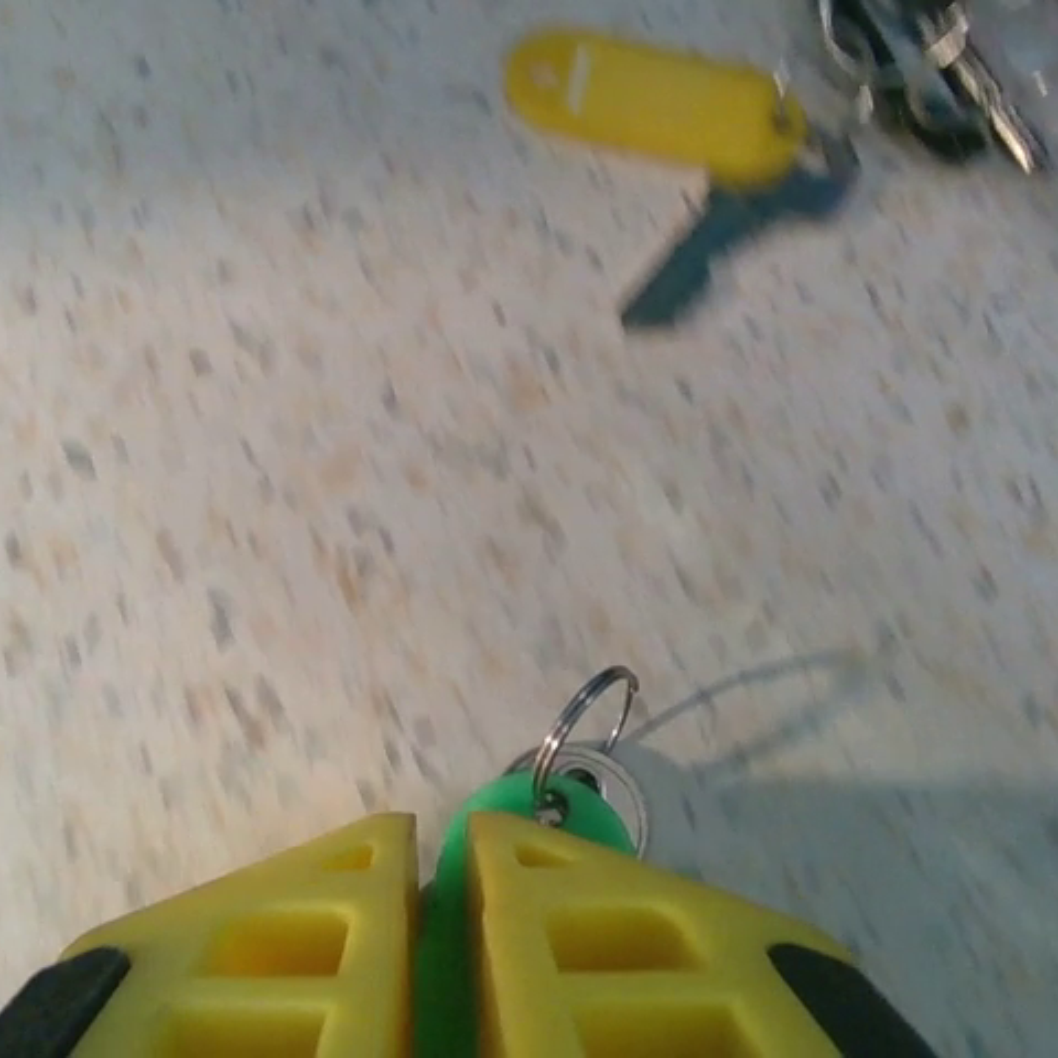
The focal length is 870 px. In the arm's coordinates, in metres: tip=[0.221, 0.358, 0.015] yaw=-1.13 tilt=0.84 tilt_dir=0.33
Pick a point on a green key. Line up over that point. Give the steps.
Green key: at (541, 812)
Where the gripper would land: (443, 858)
Offset right in the picture ≈ 0.011 m
Offset up in the picture ≈ 0.005 m
Picture right, in the arm's axes = (cos(yaw), sin(yaw)) = (cos(-1.13), sin(-1.13)) = (0.427, -0.904)
Picture up, in the arm's axes = (-sin(yaw), cos(yaw)) = (0.904, 0.427)
Move = offset right × picture right + offset up × picture up = 0.011 × (0.427, -0.904) + 0.005 × (0.904, 0.427) = (0.009, -0.008) m
Target = tip + move = (0.221, 0.358) + (0.009, -0.008) = (0.230, 0.350) m
Distance to move = √(0.009² + (-0.008)²) = 0.012 m
Lined up to begin with (within 0.02 m)? 0.012 < 0.02, so yes
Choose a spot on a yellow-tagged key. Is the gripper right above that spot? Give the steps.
Yellow-tagged key: at (649, 100)
Where the gripper would land: (443, 858)
Offset right in the picture ≈ 0.035 m
Offset up in the picture ≈ 0.114 m
Picture right, in the arm's axes = (cos(yaw), sin(yaw)) = (cos(-1.13), sin(-1.13)) = (0.427, -0.904)
Picture up, in the arm's axes = (-sin(yaw), cos(yaw)) = (0.904, 0.427)
Move = offset right × picture right + offset up × picture up = 0.035 × (0.427, -0.904) + 0.114 × (0.904, 0.427) = (0.118, 0.017) m
Target = tip + move = (0.221, 0.358) + (0.118, 0.017) = (0.339, 0.375) m
Distance to move = √(0.118² + 0.017²) = 0.119 m
Lined up (within 0.02 m)? 0.119 ≥ 0.02, so no
